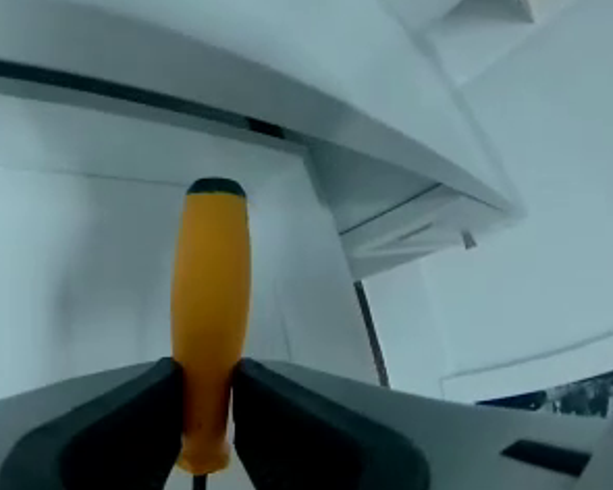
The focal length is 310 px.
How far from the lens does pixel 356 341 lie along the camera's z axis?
27.0 cm

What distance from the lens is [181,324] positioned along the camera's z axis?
0.312 feet

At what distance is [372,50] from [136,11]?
170 mm

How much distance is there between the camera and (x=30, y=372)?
0.146 m

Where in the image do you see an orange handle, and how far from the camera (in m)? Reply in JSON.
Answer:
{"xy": [210, 293], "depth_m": 0.096}

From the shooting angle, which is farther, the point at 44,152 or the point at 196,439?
the point at 44,152

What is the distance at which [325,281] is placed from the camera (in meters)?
0.282

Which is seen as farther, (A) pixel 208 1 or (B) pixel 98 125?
(B) pixel 98 125

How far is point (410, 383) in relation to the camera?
123.2 cm

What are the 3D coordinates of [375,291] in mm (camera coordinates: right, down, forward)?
(272, 184, 1294)

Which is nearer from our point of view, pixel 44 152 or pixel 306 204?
pixel 44 152

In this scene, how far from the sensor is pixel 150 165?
22.2 cm

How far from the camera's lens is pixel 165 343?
22.3 cm

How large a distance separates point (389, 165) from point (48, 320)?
0.285 m

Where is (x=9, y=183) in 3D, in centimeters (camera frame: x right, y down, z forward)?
(-20.9, -4.0, 15.6)

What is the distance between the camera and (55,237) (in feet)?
0.579

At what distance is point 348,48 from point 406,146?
0.181 feet

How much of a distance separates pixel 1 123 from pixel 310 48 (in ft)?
0.610
